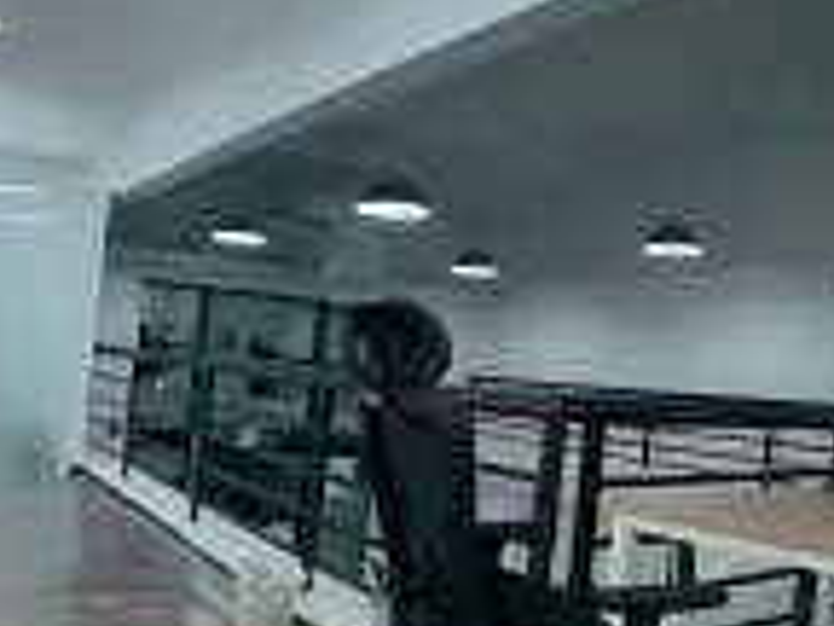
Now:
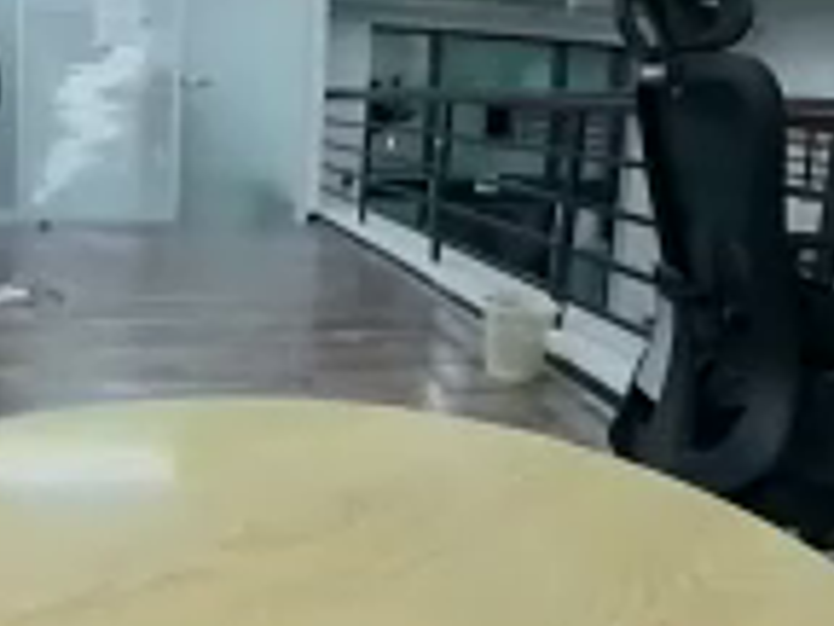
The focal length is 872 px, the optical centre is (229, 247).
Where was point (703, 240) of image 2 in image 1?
[417, 539]
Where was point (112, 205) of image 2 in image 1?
out of view
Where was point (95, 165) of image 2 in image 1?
out of view
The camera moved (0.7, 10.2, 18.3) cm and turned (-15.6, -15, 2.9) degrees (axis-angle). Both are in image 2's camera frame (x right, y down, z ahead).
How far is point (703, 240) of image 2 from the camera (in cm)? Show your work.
Same point in image 1: (417, 539)
Lens distortion: too large to triangulate
Depth by eye ≈ 132.1 cm
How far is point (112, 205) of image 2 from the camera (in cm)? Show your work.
Same point in image 1: out of view, so can't triangulate
Depth by eye ≈ 572.6 cm
